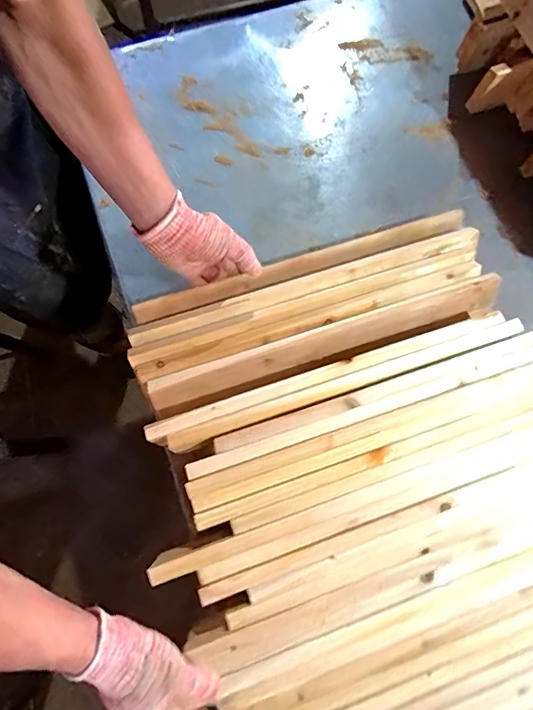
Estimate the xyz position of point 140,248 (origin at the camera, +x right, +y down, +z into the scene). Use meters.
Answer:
(-0.192, -0.163, 0.655)

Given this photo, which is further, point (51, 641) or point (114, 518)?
point (114, 518)

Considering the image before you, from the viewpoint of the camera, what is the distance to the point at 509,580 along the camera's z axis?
50.1 cm

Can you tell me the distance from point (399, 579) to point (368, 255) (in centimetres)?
41.4

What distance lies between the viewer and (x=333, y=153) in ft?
2.250

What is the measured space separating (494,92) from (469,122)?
52mm

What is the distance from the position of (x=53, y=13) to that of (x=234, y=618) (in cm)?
60.6

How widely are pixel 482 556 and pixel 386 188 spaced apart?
528 mm

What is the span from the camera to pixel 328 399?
0.541 m

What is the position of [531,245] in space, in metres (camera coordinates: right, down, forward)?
(0.422, -0.175, 0.676)

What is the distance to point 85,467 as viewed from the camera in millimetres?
1241

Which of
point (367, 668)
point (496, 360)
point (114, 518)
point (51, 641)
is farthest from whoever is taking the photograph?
point (114, 518)

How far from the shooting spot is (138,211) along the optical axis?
1.515 feet

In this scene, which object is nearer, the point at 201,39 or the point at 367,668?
the point at 367,668

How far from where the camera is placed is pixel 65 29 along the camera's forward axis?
1.186 ft

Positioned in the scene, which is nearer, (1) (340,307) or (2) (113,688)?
(2) (113,688)

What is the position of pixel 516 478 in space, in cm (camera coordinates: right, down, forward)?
(31.1, 15.3, 53.0)

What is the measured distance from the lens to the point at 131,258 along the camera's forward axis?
25.46 inches

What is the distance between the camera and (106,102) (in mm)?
405

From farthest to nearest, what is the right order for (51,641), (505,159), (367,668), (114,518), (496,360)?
1. (114,518)
2. (505,159)
3. (496,360)
4. (367,668)
5. (51,641)

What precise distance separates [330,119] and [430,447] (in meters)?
0.534

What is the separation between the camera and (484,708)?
47.9cm

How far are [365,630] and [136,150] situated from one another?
0.574 meters
